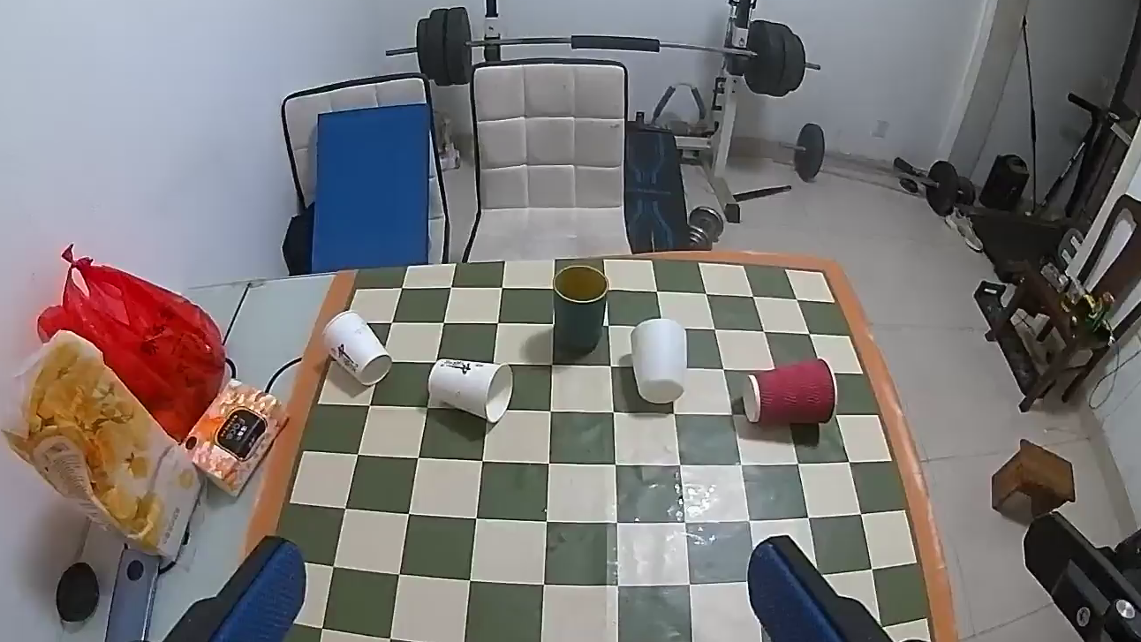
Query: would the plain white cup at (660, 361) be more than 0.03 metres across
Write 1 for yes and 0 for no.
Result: 1
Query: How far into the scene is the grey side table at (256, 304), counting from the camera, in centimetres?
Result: ~83.4 centimetres
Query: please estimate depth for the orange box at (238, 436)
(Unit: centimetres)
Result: ~61.3 centimetres
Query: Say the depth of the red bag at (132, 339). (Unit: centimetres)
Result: ~57.2 centimetres
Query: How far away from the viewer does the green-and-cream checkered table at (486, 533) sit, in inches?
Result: ~23.0 inches
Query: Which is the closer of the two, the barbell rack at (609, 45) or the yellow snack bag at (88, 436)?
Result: the yellow snack bag
